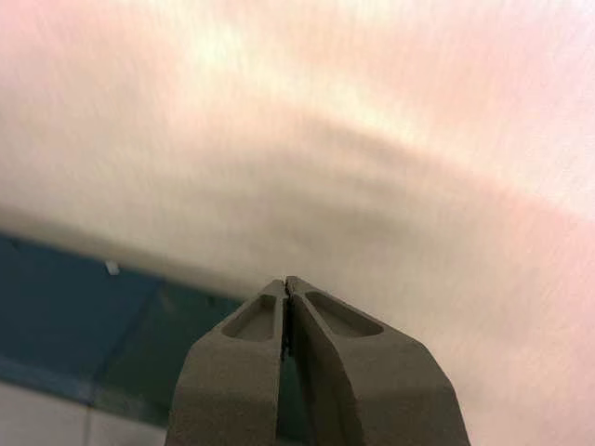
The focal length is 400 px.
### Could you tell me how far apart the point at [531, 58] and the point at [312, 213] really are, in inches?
4.4

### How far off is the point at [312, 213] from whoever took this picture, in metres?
0.195

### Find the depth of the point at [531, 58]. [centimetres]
17.3

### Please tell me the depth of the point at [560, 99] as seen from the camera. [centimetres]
17.8

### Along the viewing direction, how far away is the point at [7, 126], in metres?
0.182

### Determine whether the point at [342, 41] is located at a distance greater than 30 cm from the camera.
No.

